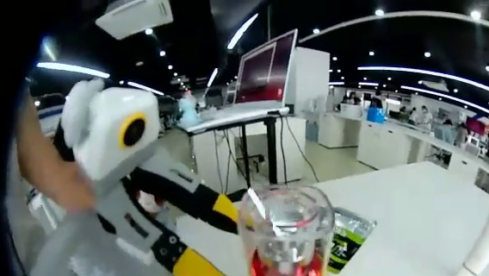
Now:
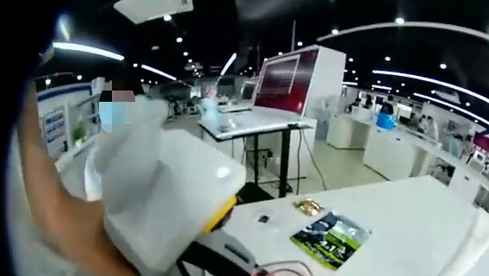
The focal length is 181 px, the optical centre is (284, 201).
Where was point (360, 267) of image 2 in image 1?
[368, 264]
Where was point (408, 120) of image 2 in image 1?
[398, 113]
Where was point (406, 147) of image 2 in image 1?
[399, 139]
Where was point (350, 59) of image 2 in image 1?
[334, 58]
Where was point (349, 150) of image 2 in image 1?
[342, 148]
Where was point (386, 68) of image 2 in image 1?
[371, 64]
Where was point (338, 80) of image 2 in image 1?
[324, 81]
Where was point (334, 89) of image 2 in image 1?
[321, 90]
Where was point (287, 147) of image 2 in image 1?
[272, 141]
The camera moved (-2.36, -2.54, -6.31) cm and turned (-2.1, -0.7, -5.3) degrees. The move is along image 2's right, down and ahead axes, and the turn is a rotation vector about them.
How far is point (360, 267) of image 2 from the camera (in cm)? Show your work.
Match in image 1: (368, 264)
Lens distortion: too large to triangulate
Depth by eye: about 29.9 cm
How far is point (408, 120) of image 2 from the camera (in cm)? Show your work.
Match in image 1: (398, 113)
Lens distortion: too large to triangulate
Depth by eye: about 420.9 cm
